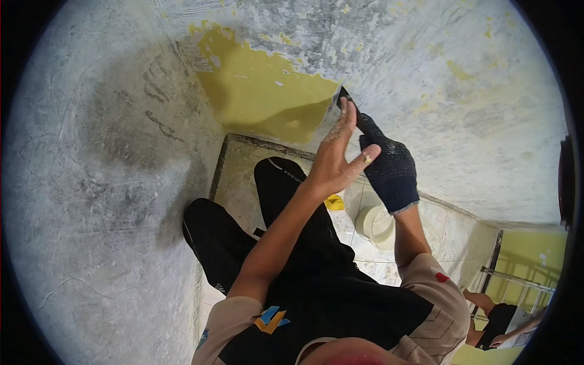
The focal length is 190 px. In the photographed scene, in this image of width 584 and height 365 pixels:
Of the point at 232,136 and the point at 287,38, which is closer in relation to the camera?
the point at 287,38

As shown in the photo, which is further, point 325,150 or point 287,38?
point 325,150

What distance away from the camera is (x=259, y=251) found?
351 millimetres

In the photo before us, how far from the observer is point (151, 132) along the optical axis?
256mm

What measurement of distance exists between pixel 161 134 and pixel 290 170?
0.357 meters

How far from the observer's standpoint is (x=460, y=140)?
0.283m

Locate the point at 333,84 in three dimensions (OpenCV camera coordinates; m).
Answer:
(0.082, -0.179, 0.299)

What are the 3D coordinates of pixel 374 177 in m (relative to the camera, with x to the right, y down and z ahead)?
(0.138, -0.009, 0.278)

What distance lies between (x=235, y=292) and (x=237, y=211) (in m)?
0.514

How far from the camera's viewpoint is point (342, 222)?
2.797ft

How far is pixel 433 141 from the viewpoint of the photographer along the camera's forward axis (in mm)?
351

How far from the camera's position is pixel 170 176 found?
14.56 inches

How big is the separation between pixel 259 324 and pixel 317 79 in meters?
0.428

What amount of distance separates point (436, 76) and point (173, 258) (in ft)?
2.374

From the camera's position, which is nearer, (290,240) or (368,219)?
(290,240)

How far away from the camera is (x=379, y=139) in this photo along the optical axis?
266 millimetres

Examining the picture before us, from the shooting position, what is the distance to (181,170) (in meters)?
0.417

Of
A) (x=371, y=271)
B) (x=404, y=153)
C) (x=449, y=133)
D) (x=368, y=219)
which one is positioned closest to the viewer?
(x=404, y=153)

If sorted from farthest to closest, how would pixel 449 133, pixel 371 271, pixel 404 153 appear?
pixel 371 271, pixel 449 133, pixel 404 153

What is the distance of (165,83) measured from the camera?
25.0 centimetres

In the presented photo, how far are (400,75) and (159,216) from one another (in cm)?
53.7

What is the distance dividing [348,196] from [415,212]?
60.1 cm

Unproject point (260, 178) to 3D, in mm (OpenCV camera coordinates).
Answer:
(-81, -13, 546)
